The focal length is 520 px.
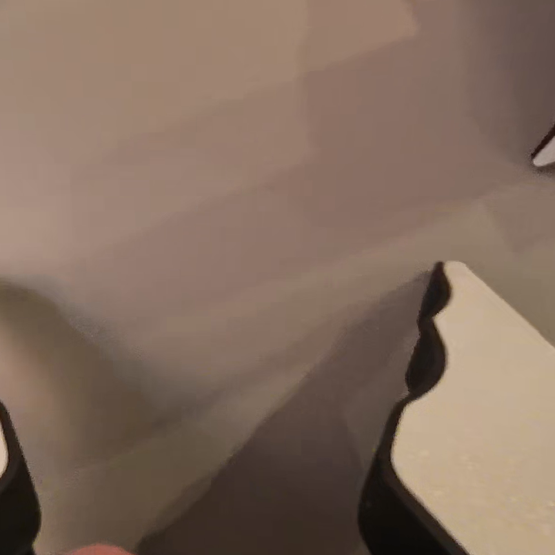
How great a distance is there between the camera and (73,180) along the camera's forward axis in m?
0.14

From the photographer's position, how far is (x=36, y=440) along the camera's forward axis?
129 mm

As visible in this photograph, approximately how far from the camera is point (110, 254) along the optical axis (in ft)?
0.44

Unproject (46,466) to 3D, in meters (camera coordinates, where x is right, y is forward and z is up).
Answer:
(-0.061, 0.128, -0.050)

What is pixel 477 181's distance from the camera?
0.486 ft

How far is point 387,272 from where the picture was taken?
14.3 centimetres

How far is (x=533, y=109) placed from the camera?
152 mm

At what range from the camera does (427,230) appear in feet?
0.48

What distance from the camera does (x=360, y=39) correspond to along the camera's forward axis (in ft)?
0.49

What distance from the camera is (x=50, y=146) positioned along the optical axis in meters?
0.14
